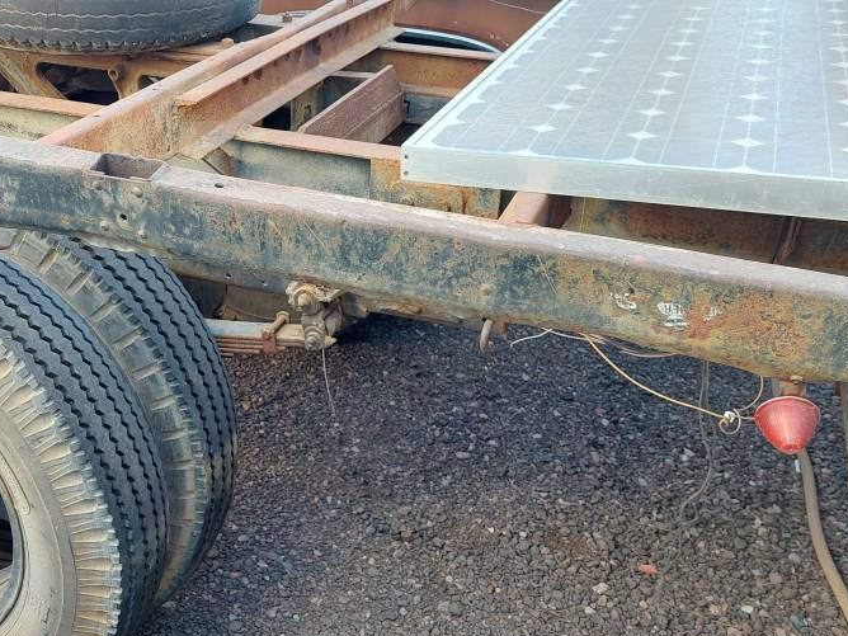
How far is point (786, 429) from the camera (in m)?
1.78
